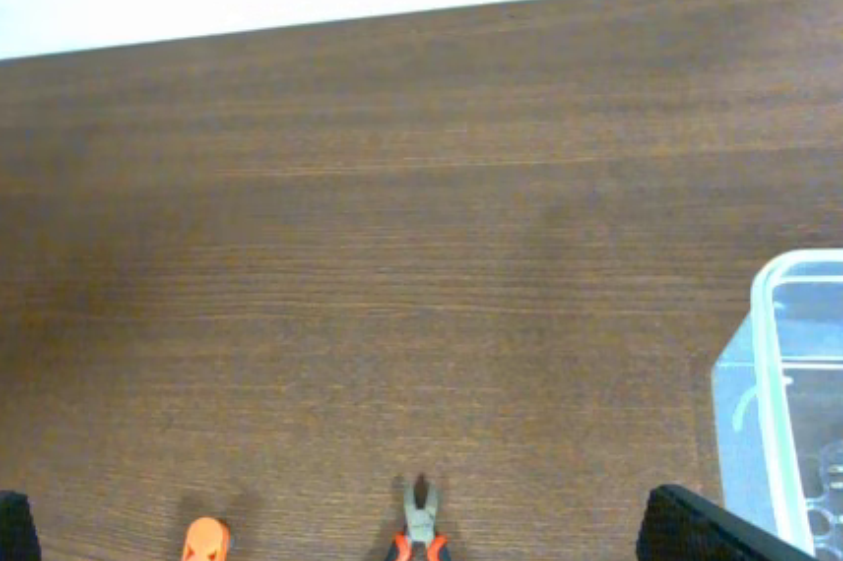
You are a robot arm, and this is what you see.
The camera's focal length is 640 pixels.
(1) For a robot that picked up the red-black pliers at <412, 540>, which way would it carry it to reach the container at <842, 373>, left or right in the frame?
Solution: right
(2) Which vertical direction in the image is the red-black pliers at <412, 540> from the container at <842, 373>? Answer up or down.
Solution: down
(3) Would a 3 in advance of the gripper push its fingertips past the spot where they're even with the red-black pliers at <412, 540>? Return a boolean.
Solution: false
